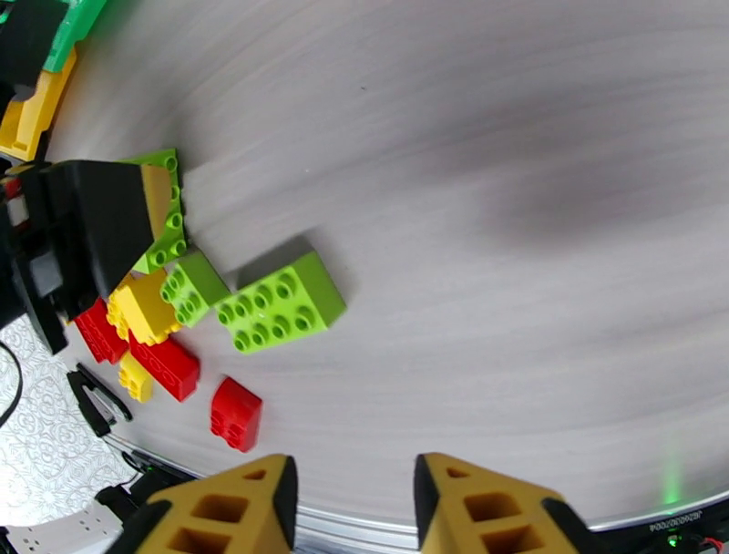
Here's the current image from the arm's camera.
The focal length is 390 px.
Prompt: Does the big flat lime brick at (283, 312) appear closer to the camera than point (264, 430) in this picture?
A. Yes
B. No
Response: A.

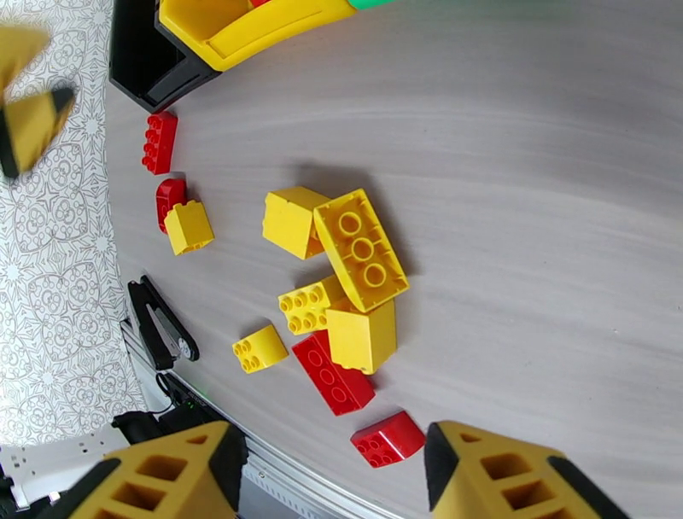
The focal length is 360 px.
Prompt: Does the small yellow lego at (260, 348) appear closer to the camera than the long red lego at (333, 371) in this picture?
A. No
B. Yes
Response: A.

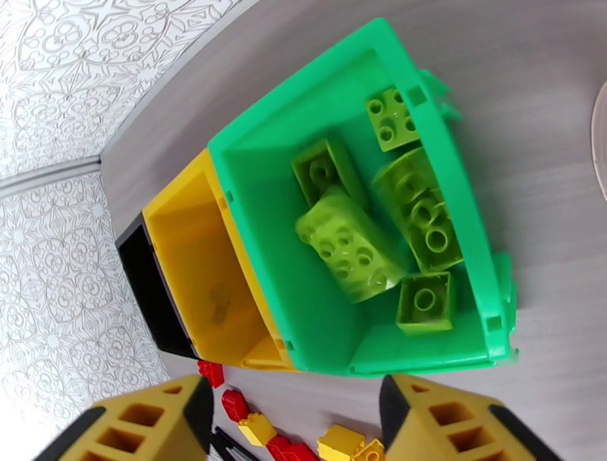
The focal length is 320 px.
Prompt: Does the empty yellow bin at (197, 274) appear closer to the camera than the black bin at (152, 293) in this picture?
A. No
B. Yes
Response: B.

